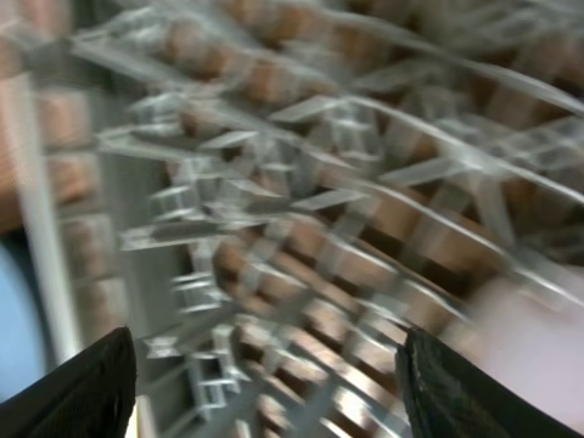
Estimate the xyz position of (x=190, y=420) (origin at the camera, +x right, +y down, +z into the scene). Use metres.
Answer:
(-0.069, 0.136, 0.261)

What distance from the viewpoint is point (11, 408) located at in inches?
2.45

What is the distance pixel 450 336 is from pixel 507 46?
0.500ft

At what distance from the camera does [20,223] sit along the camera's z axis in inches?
13.55

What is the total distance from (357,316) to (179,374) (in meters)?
0.124

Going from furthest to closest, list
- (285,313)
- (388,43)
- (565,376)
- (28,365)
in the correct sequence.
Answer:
(28,365), (285,313), (388,43), (565,376)

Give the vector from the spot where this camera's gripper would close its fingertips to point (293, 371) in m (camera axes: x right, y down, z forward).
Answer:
(0.008, 0.065, 0.164)

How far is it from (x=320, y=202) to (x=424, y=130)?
68 mm

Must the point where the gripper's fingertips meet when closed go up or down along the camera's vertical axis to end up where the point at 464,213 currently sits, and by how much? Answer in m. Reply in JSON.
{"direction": "up", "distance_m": 0.037}

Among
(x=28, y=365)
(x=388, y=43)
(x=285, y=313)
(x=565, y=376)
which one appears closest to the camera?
(x=565, y=376)

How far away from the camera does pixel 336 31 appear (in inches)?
9.18

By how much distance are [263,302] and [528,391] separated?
0.493ft

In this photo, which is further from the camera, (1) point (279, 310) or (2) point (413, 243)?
(1) point (279, 310)

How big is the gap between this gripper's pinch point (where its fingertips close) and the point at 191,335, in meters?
0.116

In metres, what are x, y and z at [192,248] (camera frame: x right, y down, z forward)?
(-0.070, 0.021, 0.273)

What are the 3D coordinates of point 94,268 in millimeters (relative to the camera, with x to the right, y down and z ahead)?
(-113, 28, 218)

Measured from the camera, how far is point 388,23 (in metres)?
0.220

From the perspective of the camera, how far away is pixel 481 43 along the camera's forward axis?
205mm

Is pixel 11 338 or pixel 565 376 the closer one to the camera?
pixel 565 376

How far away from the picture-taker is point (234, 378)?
0.258 meters

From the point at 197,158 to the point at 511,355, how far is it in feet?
0.691

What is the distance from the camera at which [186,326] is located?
0.656 feet

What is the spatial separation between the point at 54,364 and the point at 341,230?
0.751 feet

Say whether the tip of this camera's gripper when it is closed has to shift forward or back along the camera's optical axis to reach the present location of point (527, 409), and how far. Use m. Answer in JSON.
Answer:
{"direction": "back", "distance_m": 0.029}

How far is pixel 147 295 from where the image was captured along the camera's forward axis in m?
0.248

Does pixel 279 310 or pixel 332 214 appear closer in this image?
pixel 332 214

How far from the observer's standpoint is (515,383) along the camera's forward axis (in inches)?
7.98
